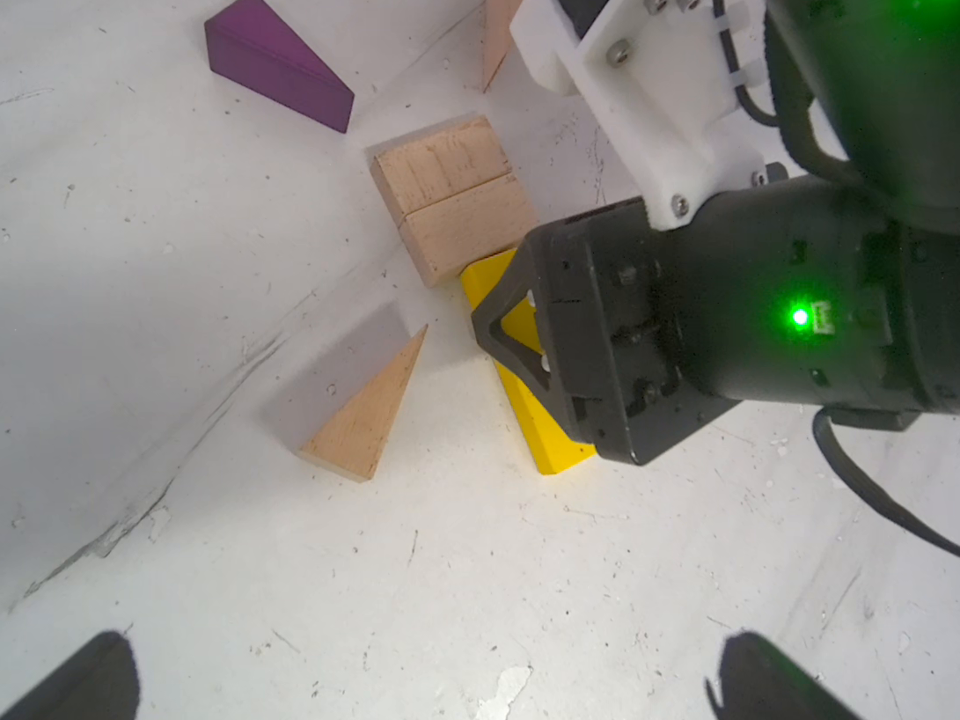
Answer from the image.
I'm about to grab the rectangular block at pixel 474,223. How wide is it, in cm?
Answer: 2.9 cm, roughly.
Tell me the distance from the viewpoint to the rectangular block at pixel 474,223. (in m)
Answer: Estimated at 0.259 m.
